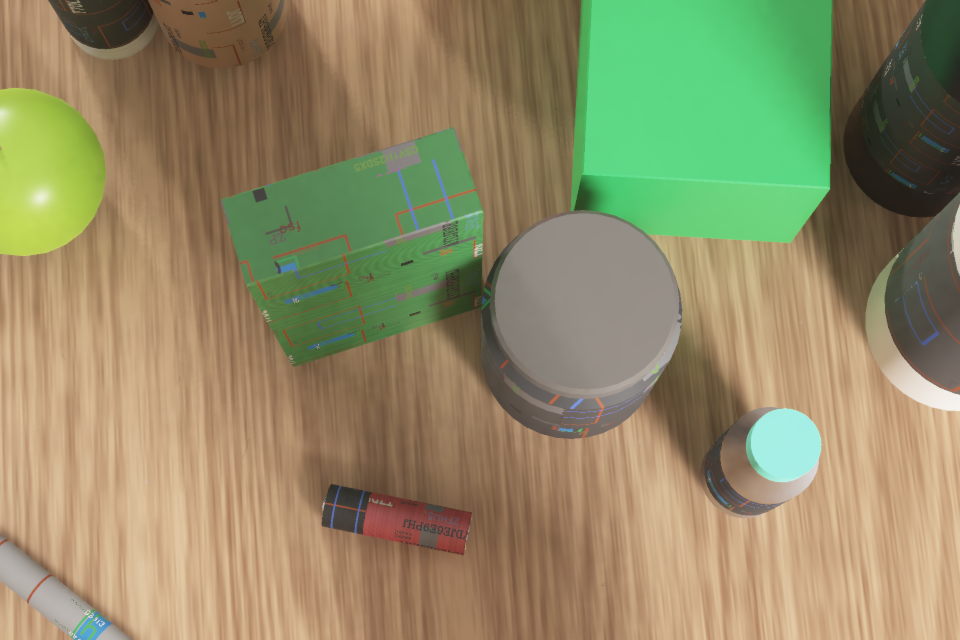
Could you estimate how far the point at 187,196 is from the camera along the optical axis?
84.4 cm

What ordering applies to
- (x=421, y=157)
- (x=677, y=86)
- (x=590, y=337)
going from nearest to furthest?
(x=421, y=157), (x=590, y=337), (x=677, y=86)

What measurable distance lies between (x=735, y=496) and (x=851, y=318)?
131 millimetres

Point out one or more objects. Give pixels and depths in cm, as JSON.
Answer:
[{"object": "battery", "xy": [396, 519], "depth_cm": 78.9}, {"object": "box", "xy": [362, 246], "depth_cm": 65.7}]

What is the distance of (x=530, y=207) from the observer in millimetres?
843

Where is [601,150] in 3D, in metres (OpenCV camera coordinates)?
(0.055, -0.077, 0.749)

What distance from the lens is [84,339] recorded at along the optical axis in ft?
2.716

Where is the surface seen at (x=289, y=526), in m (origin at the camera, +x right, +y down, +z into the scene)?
(-0.093, 0.101, 0.809)

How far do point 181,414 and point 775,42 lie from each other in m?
0.338

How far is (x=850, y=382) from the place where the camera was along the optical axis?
32.49 inches

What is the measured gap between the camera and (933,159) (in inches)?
29.97

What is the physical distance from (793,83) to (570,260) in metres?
0.138

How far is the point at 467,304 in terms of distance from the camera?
0.815 m

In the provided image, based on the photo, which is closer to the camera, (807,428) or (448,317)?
(807,428)

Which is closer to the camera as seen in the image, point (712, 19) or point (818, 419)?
point (712, 19)

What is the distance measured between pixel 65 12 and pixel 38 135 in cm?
6.9

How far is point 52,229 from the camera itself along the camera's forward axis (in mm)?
787

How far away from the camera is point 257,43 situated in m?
0.837
